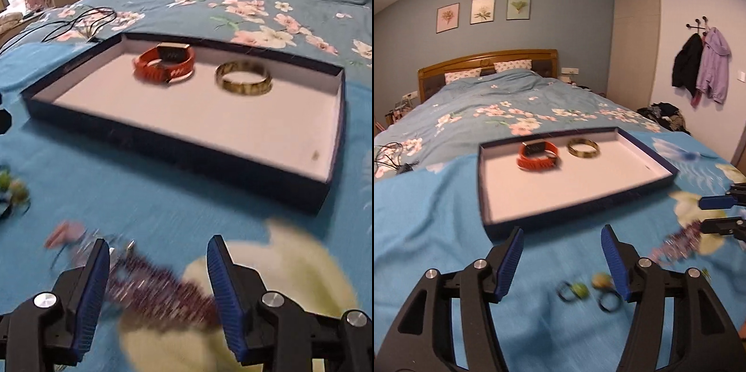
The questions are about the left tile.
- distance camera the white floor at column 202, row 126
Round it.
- Looks like 25 centimeters.
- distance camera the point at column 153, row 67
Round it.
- Looks like 30 centimeters.
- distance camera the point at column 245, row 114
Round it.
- Looks like 26 centimeters.
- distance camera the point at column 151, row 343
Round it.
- Looks like 13 centimeters.
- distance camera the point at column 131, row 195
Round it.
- Looks like 20 centimeters.
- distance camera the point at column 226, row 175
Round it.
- Looks like 19 centimeters.
